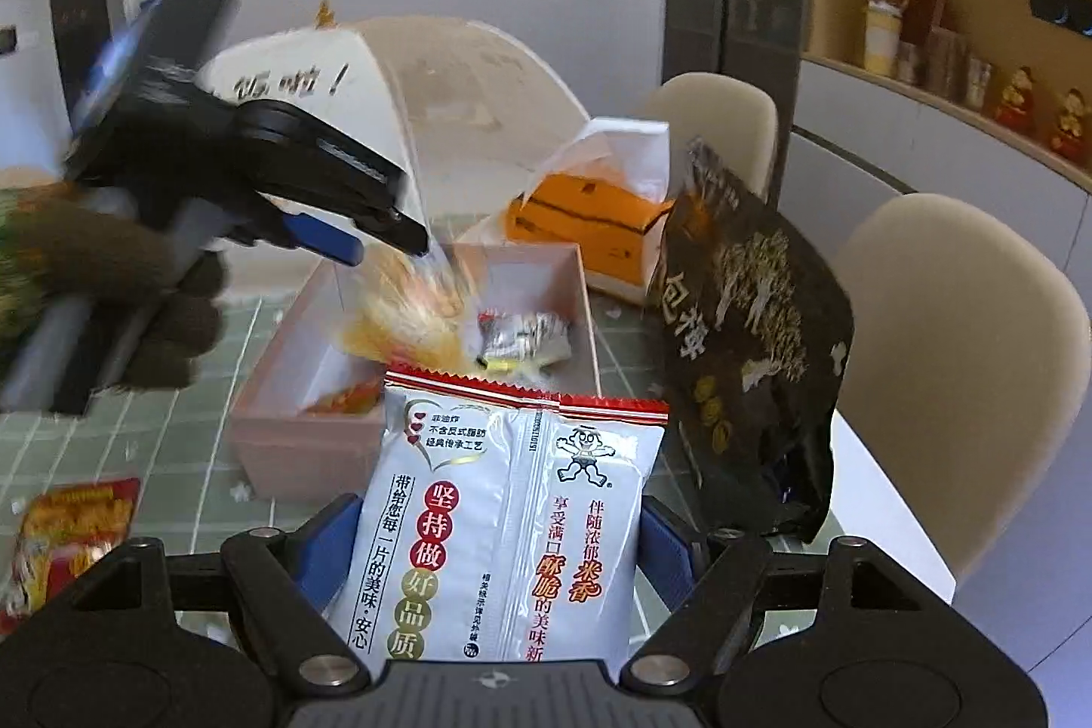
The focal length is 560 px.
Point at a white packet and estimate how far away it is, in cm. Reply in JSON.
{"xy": [498, 527], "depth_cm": 11.1}
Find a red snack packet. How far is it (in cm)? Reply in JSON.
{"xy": [71, 527], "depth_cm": 26.2}
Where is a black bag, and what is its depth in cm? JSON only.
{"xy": [750, 313], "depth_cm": 26.3}
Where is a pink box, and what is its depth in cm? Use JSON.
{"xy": [293, 455], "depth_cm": 27.9}
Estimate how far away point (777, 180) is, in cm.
128.0
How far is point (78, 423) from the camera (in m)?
0.354
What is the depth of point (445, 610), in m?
0.104
